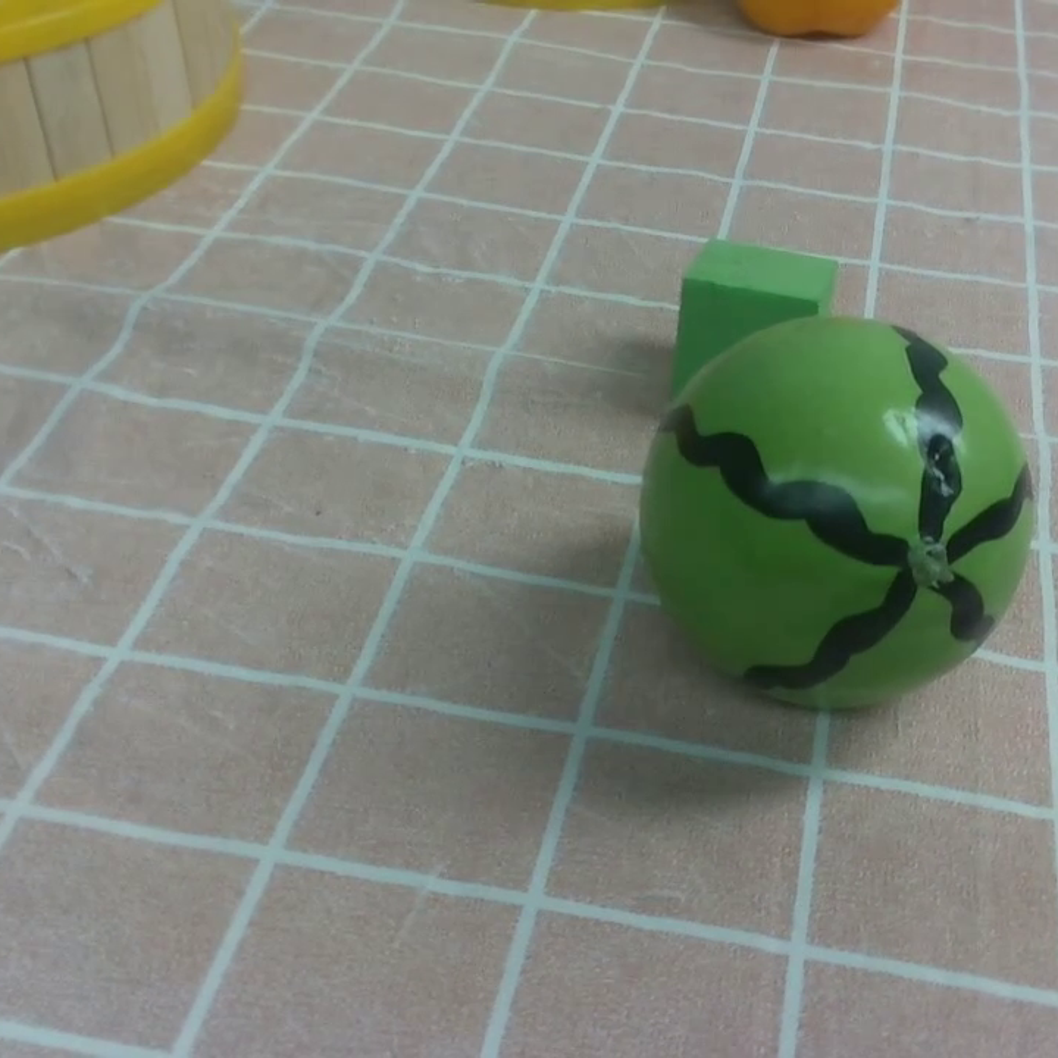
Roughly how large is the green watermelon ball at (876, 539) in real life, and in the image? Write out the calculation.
Actual size ~ 7.3 cm
Endpoints: (671, 408), (998, 617)
Size in pixels = sqrt((998 - 671)**2 + (617 - 408)**2) = 388 px
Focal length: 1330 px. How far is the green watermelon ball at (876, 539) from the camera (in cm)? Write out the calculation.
Depth = focal length * actual size / size in pixels = 1330 * 7.3 / 388 = 25.0 cm
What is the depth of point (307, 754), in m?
0.265
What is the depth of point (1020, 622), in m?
0.307
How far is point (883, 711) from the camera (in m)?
0.284
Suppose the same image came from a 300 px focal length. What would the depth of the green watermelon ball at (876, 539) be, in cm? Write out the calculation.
Depth = focal length * actual size / size in pixels = 300 * 7.3 / 388 = 5.6 cm
